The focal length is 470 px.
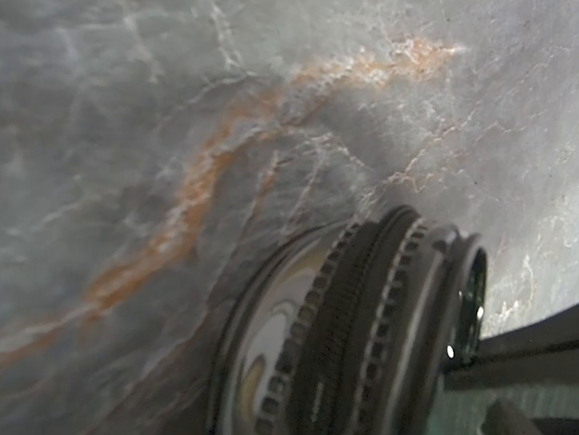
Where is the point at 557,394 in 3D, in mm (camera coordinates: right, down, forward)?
(55, 34, 93)

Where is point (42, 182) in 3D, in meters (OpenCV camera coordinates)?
(-0.035, -0.005, 0.073)

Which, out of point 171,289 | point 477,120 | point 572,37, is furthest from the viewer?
point 572,37

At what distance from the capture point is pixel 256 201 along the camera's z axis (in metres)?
0.099

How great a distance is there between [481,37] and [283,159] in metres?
0.089

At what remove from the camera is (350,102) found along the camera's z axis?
110mm

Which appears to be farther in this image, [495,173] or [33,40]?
[495,173]

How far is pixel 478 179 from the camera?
161 millimetres

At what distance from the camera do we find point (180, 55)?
0.266ft

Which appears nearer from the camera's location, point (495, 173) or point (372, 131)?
point (372, 131)

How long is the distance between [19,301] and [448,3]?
0.122 m

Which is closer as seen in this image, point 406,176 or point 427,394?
point 427,394

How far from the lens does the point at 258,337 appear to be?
0.292 feet

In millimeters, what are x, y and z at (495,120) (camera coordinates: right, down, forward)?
(76, -33, 162)

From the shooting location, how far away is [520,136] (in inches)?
7.01

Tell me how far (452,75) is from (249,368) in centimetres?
10.0

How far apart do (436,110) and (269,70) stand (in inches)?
2.52

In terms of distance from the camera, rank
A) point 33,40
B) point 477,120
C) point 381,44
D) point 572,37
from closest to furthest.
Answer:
point 33,40 < point 381,44 < point 477,120 < point 572,37

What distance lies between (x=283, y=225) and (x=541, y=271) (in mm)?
177

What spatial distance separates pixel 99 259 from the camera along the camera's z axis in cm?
8.1

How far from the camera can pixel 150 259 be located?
0.087 m

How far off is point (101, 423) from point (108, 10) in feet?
0.210

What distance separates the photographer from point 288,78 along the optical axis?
97 millimetres
